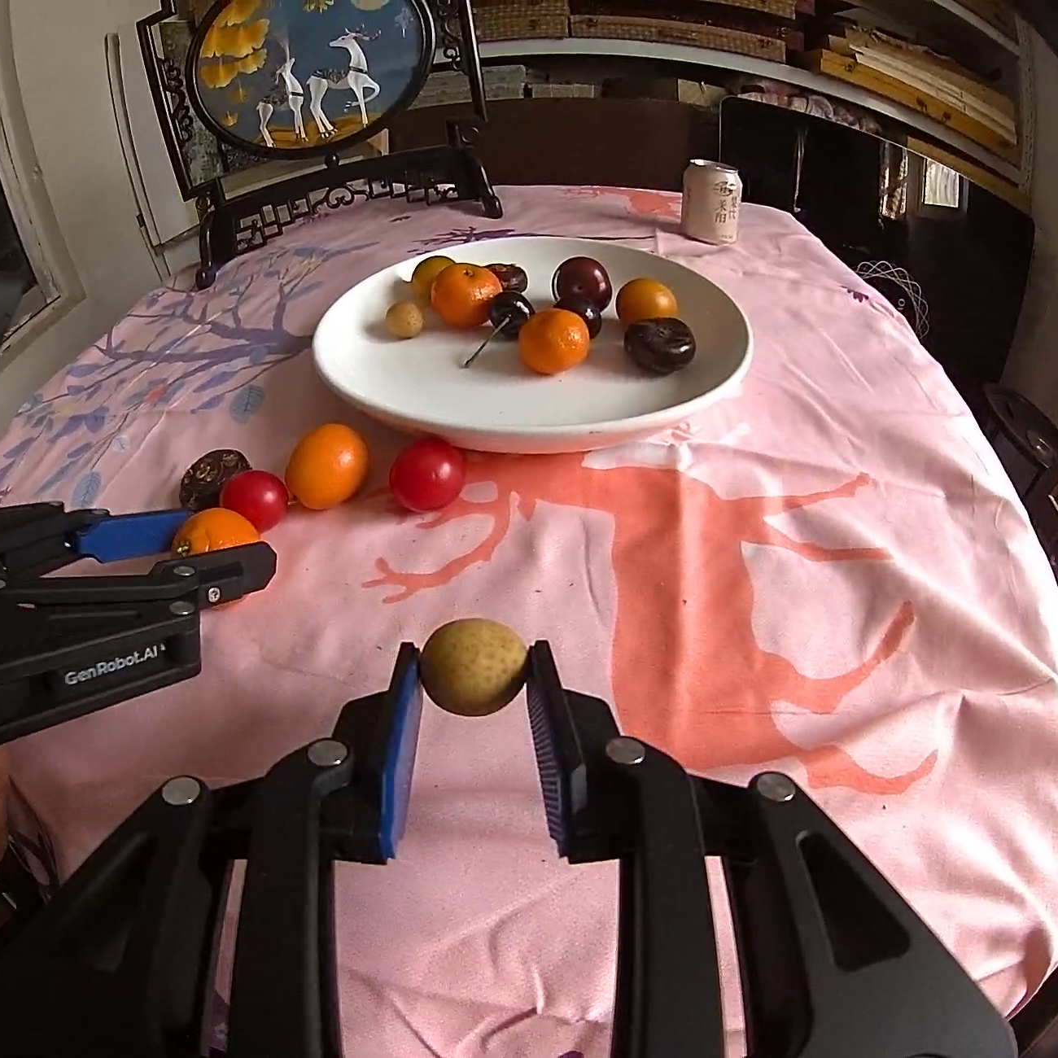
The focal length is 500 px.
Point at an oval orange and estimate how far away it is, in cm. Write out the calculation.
Location: (329, 461)
Edges: (295, 499), (359, 435)
Size in pixels = sqrt((359 - 295)^2 + (499 - 435)^2) = 91 px
Real size ≈ 4.0 cm
Depth = focal length * real size / size in pixels = 500 * 4.0 / 91 = 22.0 cm
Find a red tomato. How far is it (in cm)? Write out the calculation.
Location: (428, 475)
Edges: (390, 475), (465, 475)
Size in pixels = 465 - 390 = 75 px
Real size ≈ 3.1 cm
Depth = focal length * real size / size in pixels = 500 * 3.1 / 75 = 20.7 cm
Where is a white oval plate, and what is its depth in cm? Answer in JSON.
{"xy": [496, 405], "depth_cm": 24.8}
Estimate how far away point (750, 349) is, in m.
0.218
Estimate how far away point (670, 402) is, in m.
0.234
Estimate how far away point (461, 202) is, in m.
0.567
